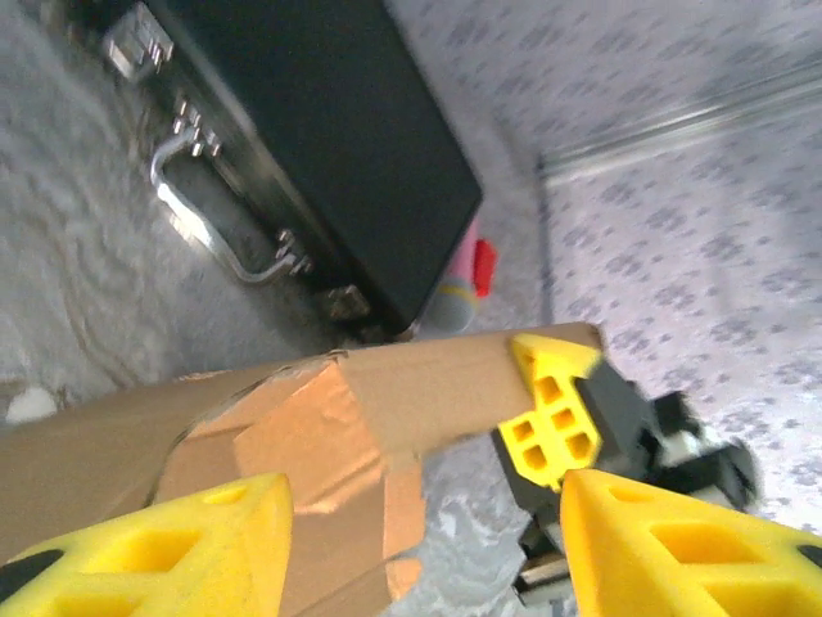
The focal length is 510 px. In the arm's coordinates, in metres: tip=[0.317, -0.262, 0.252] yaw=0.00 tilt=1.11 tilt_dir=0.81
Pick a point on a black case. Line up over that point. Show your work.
Black case: at (341, 153)
Spot straight below the gripper: (10, 463)
Gap right in the image ~ 0.130 m
Gap up in the image ~ 0.198 m
Image right, in the arm's axes = (cos(yaw), sin(yaw)) = (cos(0.00), sin(0.00)) = (1.000, 0.000)
Image up, in the arm's axes = (-sin(yaw), cos(yaw)) = (0.000, 1.000)
Move = gap right * image right + gap up * image up = 0.130 * (1.000, 0.000) + 0.198 * (0.000, 1.000) = (0.130, 0.198) m
New position = tip + move = (0.317, -0.262) + (0.130, 0.198) = (0.447, -0.064) m
Length of the move = sqrt(0.130**2 + 0.198**2) = 0.237 m
Lined up before the move (within 0.02 m)? 0.237 >= 0.02, so no
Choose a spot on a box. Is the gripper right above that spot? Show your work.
Box: at (343, 420)
Spot straight below the gripper: (10, 463)
Gap right in the image ~ 0.022 m
Gap up in the image ~ 0.016 m
Image right, in the arm's axes = (cos(yaw), sin(yaw)) = (cos(0.00), sin(0.00)) = (1.000, 0.000)
Image up, in the arm's axes = (-sin(yaw), cos(yaw)) = (0.000, 1.000)
Move = gap right * image right + gap up * image up = 0.022 * (1.000, 0.000) + 0.016 * (0.000, 1.000) = (0.022, 0.016) m
New position = tip + move = (0.317, -0.262) + (0.022, 0.016) = (0.339, -0.246) m
Length of the move = sqrt(0.022**2 + 0.016**2) = 0.027 m
Lined up (within 0.02 m)? 0.027 >= 0.02, so no
